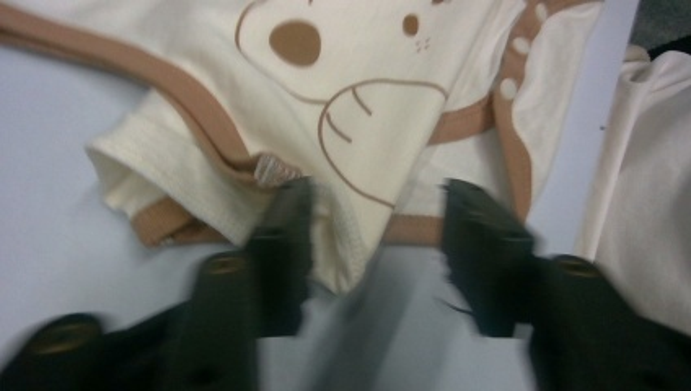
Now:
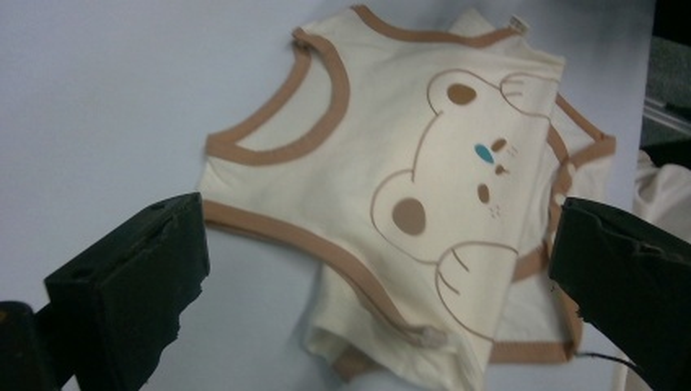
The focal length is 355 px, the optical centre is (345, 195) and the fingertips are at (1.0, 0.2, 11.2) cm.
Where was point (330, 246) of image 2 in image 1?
[164, 65]
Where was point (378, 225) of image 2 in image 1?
[245, 47]
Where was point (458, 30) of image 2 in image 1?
out of view
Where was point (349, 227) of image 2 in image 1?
[199, 42]
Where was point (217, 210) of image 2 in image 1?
[18, 20]
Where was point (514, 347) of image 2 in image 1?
[426, 222]
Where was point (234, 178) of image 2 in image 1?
out of view
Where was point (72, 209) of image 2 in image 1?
out of view
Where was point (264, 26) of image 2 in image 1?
out of view
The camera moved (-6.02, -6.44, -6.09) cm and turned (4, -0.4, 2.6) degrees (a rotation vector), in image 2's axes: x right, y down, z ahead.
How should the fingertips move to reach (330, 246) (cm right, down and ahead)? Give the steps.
Same point in image 1: (164, 65)
Lens distortion: small
With the camera's turn undone = (164, 65) rotated by (-4, 0.4, -2.6) degrees = (166, 101)
Disparity in x = 166 - 330 = -164 px
Pixels from centre = 166 - 345 = -179 px
Depth = (focal length × move right - pixels from centre × move ahead) / disparity = (355 × (-6.02) - (-179) × (-6.09)) / (-164) = (-2137.1 - 1090.11) / (-164) = -3227.21 / (-164) = 19.7 cm
Right of the camera = (x - centre x) × depth / focal length = (330 - 345) × 19.7 / 355 = -0.8 cm
Down from the camera = (y - centre y) × depth / focal length = (246 - 195) × 19.7 / 355 = 2.8 cm
From the fingertips = (right, down, depth) - fingertips = (-0.8, 2.8, 19.7) - (1.0, 0.2, 11.2) = (-1.8, 2.6, 8.5) cm
Would closing now pinch that exact spot? no
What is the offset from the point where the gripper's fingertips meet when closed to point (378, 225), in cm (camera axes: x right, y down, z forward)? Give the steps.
Same point in image 1: (245, 47)
Lens distortion: small
With the camera's turn undone = (245, 47) rotated by (-4, 0.4, -2.6) degrees = (244, 80)
Disparity in y = 80 - 225 = -145 px
Pixels from centre = 80 - 195 = -115 px
Depth = (focal length × move down - pixels from centre × move ahead) / disparity = (355 × (-6.44) - (-115) × (-6.09)) / (-145) = (-2286.2 - 700.35) / (-145) = -2986.55 / (-145) = 20.6 cm
Right of the camera = (x - centre x) × depth / focal length = (378 - 345) × 20.6 / 355 = 1.9 cm
Down from the camera = (y - centre y) × depth / focal length = (225 - 195) × 20.6 / 355 = 1.7 cm
From the fingertips = (right, down, depth) - fingertips = (1.9, 1.7, 20.6) - (1.0, 0.2, 11.2) = (0.9, 1.5, 9.4) cm
Would closing now pinch that exact spot? no
